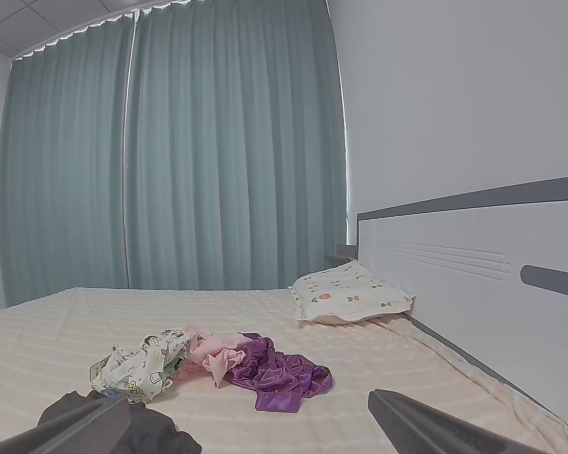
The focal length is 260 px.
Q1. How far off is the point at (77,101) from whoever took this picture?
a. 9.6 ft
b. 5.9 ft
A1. b

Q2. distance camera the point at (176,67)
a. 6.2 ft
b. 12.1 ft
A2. a

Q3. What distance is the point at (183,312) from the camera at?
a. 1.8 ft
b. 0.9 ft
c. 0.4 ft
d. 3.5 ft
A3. d

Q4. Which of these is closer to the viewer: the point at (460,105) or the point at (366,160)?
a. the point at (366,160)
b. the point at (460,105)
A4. b

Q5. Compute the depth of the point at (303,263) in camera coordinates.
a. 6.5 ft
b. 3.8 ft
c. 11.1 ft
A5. a

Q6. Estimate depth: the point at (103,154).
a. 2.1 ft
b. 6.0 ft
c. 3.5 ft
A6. b

